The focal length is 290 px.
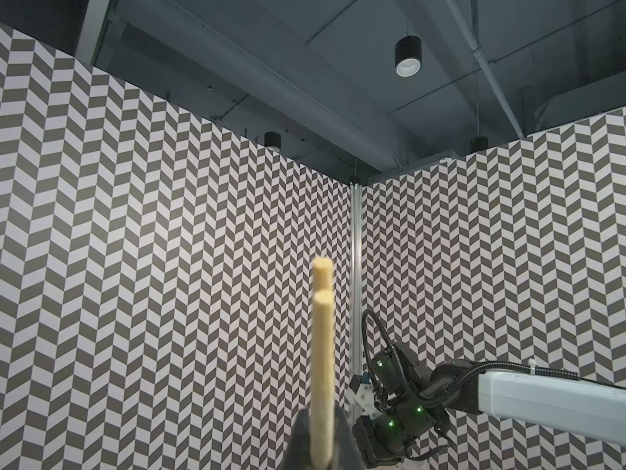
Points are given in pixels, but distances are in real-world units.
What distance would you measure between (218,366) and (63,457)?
0.274m

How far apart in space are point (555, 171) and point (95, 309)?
0.950 m

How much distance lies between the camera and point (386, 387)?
47.7 centimetres

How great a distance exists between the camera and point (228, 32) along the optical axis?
1925mm

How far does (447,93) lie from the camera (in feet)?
8.990

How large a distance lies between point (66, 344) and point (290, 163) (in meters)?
0.611

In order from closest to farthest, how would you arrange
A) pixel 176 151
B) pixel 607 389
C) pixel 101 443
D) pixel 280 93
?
1. pixel 607 389
2. pixel 101 443
3. pixel 176 151
4. pixel 280 93

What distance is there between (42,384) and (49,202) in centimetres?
26.4

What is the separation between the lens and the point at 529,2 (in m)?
1.936

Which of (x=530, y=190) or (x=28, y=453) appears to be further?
(x=530, y=190)

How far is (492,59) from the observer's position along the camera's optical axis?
7.663 ft

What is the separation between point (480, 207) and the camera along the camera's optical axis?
0.752 metres

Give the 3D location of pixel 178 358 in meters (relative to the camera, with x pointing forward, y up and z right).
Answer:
(0.569, -0.235, -0.270)

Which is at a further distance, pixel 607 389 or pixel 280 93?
pixel 280 93

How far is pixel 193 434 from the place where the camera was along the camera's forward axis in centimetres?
56.9

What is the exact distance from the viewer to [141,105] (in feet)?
1.852

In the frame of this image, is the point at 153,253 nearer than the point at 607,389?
No

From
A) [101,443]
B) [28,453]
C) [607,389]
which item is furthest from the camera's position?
[101,443]

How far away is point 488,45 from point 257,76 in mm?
1665

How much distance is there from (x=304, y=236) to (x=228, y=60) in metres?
1.637

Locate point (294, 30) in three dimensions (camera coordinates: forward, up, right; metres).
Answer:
(2.272, 1.426, -0.138)

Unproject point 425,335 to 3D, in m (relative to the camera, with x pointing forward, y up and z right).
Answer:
(0.800, -0.258, 0.308)

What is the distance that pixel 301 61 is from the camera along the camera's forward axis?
2329 mm
